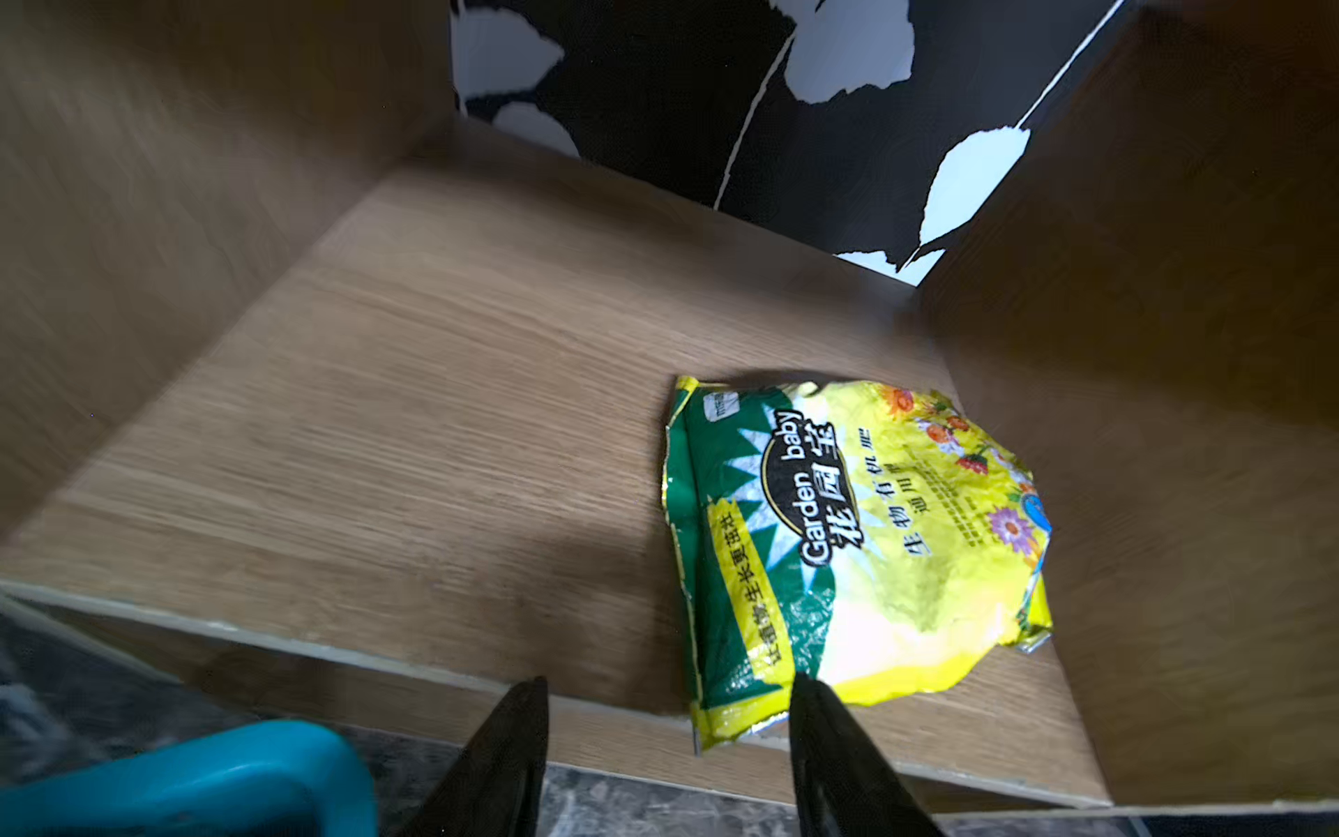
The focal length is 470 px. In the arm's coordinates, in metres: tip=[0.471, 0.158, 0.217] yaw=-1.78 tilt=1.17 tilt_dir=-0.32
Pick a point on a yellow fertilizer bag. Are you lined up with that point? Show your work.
Yellow fertilizer bag: pixel (858, 518)
Where the gripper would land if lowered vertically: (635, 727)
Error right in the image ≈ 0.062 m
Error up in the image ≈ 0.050 m
Image right, in the arm's axes = (cos(yaw), sin(yaw)) = (cos(-1.78), sin(-1.78)) = (-0.208, -0.978)
Image up, in the arm's axes = (-sin(yaw), cos(yaw)) = (0.978, -0.208)
Move = error right * image right + error up * image up = 0.062 * (-0.208, -0.978) + 0.050 * (0.978, -0.208) = (0.036, -0.071) m
Goal = tip + move = (0.471, 0.158) + (0.036, -0.071) = (0.507, 0.087) m
Length of the move = sqrt(0.036^2 + (-0.071)^2) = 0.080 m
Lined up (within 0.02 m)? 0.080 >= 0.02, so no
